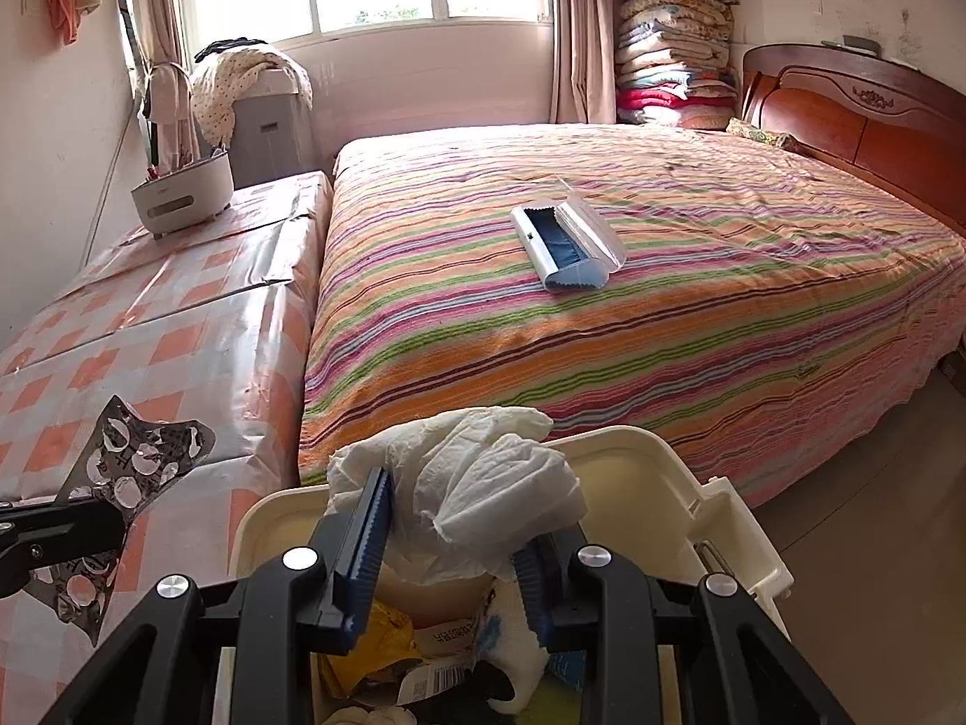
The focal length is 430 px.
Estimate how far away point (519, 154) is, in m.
0.819
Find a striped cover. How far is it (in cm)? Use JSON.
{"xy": [782, 301], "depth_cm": 33.2}
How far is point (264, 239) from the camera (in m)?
0.542
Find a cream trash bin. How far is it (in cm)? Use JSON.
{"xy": [682, 529], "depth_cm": 17.9}
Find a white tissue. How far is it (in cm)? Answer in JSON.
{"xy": [475, 481], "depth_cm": 9.4}
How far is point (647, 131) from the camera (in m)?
1.286
